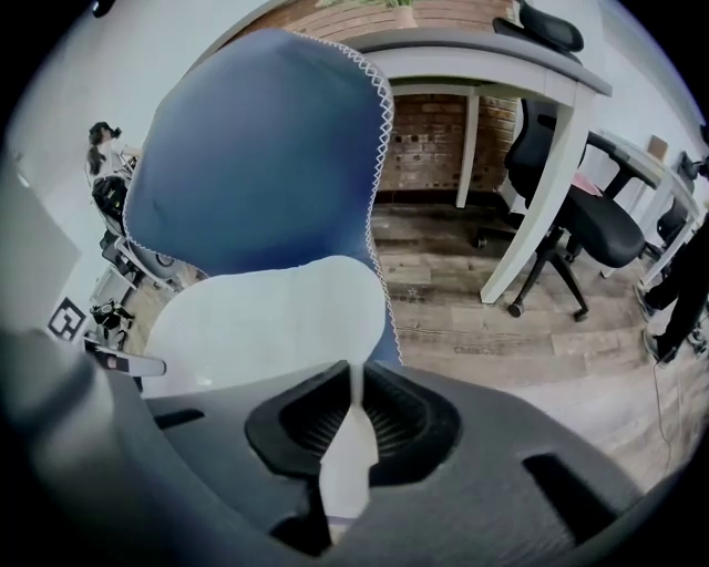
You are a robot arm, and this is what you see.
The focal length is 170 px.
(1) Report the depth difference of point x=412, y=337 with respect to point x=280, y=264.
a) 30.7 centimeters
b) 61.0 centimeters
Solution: a) 30.7 centimeters
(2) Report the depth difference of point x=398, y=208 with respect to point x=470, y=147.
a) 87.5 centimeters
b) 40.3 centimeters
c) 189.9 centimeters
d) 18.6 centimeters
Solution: b) 40.3 centimeters
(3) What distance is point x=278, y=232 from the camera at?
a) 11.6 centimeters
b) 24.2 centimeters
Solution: b) 24.2 centimeters
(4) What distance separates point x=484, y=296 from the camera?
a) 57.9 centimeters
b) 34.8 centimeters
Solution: a) 57.9 centimeters
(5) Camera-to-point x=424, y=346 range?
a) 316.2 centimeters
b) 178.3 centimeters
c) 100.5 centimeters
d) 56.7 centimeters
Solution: d) 56.7 centimeters
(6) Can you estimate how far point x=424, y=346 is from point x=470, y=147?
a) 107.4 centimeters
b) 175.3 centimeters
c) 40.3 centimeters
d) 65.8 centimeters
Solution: a) 107.4 centimeters
